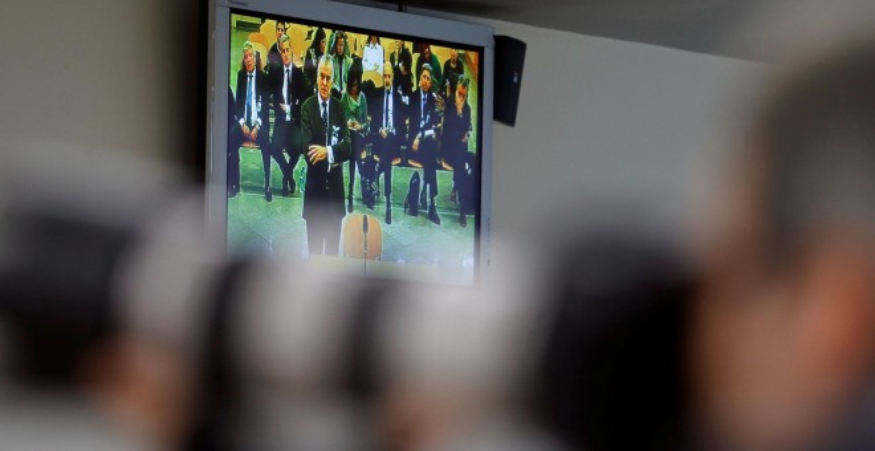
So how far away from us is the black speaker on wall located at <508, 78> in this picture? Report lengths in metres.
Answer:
4.78 metres
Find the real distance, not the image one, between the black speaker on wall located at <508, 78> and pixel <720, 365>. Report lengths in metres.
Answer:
1.85 metres
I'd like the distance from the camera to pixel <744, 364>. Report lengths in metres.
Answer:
3.03 metres
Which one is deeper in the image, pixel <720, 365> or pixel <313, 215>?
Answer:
pixel <313, 215>
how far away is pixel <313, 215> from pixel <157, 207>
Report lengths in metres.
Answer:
0.40 metres
